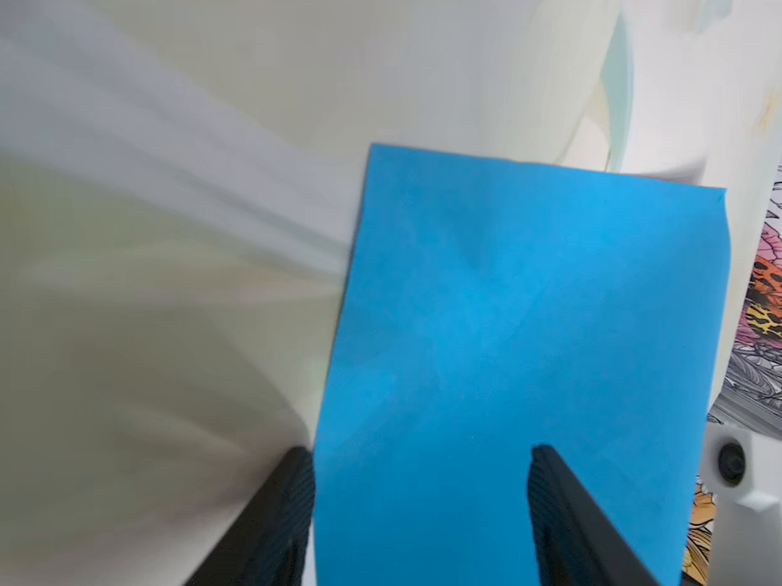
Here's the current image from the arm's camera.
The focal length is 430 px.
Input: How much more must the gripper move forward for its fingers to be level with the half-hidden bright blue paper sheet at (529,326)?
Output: approximately 3.2 cm
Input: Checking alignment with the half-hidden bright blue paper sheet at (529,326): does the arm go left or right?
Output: right
